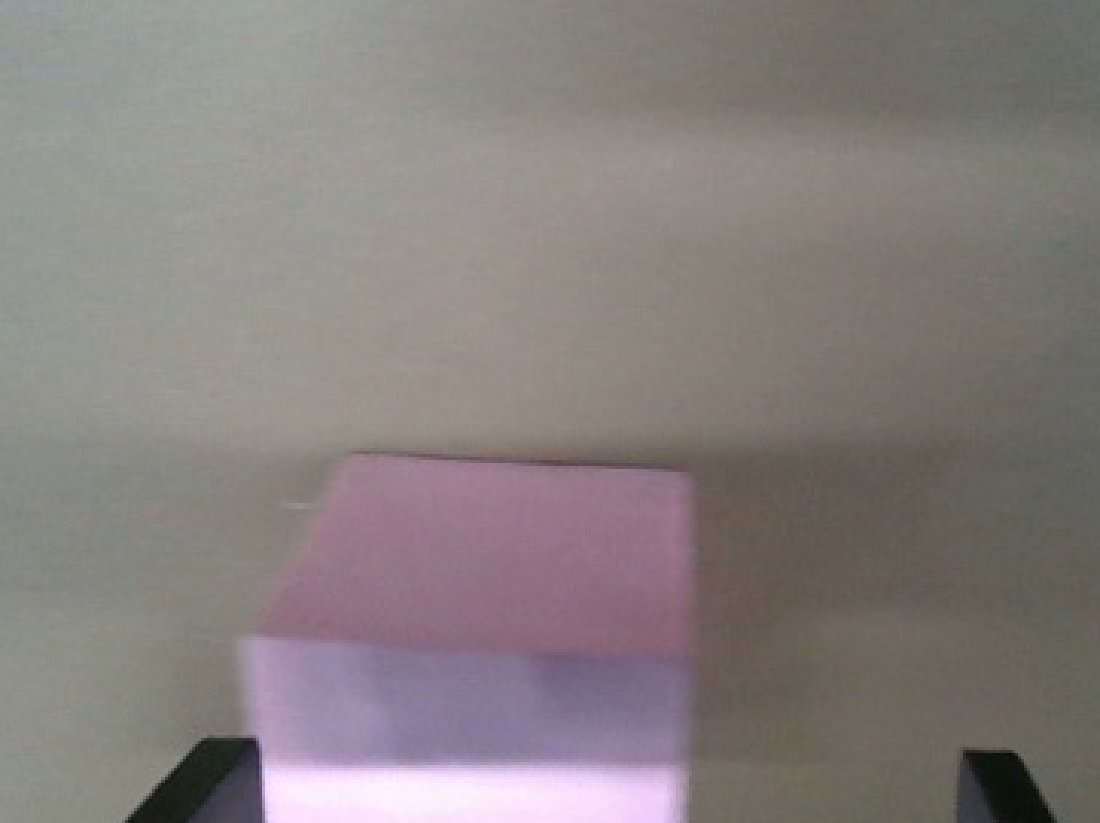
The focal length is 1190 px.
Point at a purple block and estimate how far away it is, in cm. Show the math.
Pixel: (470, 647)
Edge pixels: (246, 700), (688, 714)
Apparent span = √((688 − 246)² + (714 − 700)²) = 442 px
Actual span ≈ 6.4 cm
Depth = focal length × actual span ÷ apparent span = 1190 × 6.4 ÷ 442 = 17.2 cm
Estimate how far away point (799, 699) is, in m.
0.243
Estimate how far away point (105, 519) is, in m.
0.225
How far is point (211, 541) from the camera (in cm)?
22.7
